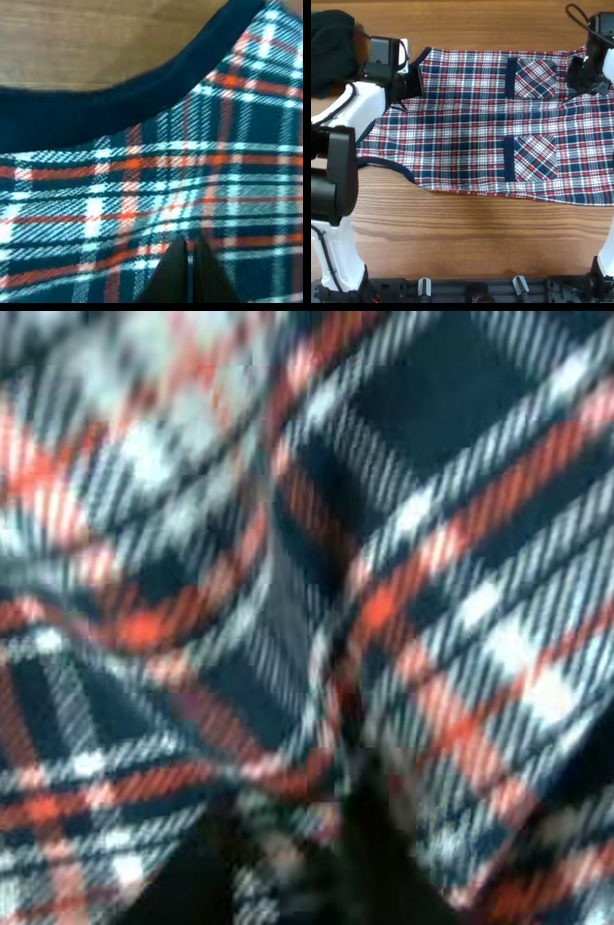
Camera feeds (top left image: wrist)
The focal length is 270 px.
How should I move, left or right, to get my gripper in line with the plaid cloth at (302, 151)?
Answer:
right
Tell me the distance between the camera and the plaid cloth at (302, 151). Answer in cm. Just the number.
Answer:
14.4
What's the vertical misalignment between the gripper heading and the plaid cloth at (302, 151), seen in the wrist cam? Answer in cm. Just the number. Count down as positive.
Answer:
-0.9
